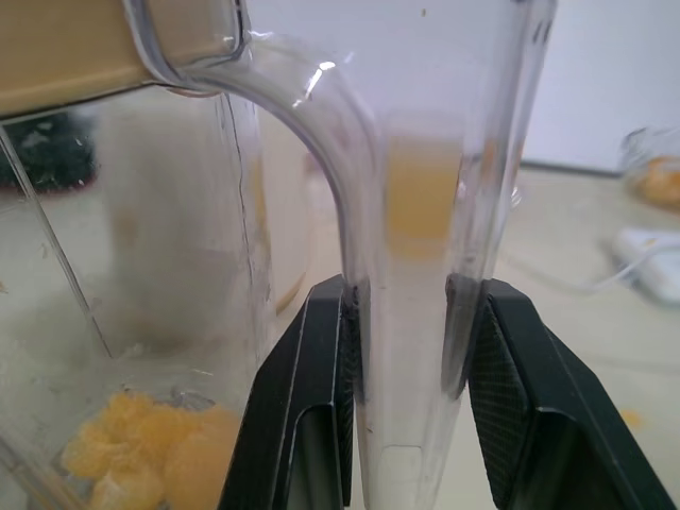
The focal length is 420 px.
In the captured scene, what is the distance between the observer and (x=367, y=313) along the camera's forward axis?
0.07m

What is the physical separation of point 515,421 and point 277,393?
0.115ft

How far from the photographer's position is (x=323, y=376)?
6.2 centimetres

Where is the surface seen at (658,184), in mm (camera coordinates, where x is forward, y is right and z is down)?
(512, 395, -87)

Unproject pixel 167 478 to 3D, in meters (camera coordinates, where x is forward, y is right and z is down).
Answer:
(0.126, -0.051, 0.068)

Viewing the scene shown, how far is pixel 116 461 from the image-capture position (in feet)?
0.42

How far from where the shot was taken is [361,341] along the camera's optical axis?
7.2cm

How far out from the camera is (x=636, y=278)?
0.34 m

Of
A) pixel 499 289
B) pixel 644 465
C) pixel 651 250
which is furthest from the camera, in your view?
pixel 651 250

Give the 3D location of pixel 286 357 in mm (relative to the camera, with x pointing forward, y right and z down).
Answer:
(67, -8, 16)

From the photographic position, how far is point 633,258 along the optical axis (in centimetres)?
35.0

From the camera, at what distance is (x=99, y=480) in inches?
4.96

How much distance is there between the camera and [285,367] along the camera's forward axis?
6.6cm

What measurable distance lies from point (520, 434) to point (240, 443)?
0.04m

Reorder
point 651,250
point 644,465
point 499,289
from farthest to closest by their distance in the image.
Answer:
point 651,250, point 499,289, point 644,465

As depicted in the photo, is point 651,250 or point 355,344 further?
point 651,250

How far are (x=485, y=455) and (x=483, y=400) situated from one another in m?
0.01

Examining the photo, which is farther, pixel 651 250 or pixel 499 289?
pixel 651 250

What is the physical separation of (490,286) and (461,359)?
0.01 m

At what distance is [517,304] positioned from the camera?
74mm

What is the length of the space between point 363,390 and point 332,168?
0.136 ft

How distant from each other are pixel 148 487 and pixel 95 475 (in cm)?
1.9
